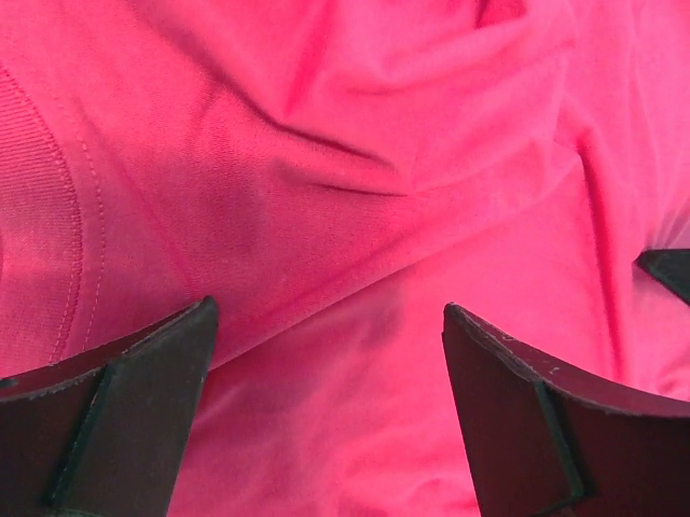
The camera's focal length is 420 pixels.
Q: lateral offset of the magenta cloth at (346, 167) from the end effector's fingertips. Right 0.006 m
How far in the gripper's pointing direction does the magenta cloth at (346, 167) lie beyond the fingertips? Approx. 0.050 m
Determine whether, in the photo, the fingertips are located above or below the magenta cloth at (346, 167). Below
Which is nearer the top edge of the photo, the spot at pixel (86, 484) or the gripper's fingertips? The gripper's fingertips
